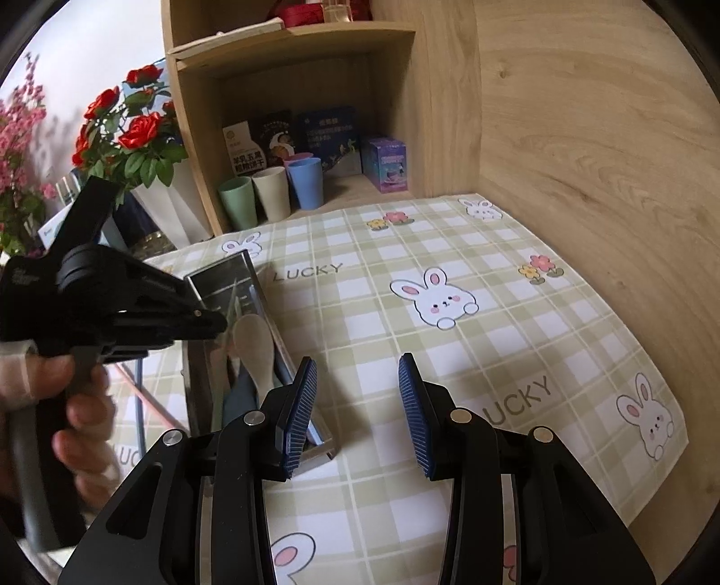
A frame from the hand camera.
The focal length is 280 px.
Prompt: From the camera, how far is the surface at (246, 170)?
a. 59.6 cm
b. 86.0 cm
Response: a

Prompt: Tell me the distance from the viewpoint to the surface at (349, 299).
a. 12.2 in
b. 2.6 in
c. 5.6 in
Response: a

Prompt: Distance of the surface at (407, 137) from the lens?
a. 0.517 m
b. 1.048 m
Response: a

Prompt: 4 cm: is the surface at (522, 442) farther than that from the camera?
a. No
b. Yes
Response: b

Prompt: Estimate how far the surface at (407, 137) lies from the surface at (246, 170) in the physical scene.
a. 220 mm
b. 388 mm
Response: b

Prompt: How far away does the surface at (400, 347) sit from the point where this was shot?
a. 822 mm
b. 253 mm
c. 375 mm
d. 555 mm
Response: b

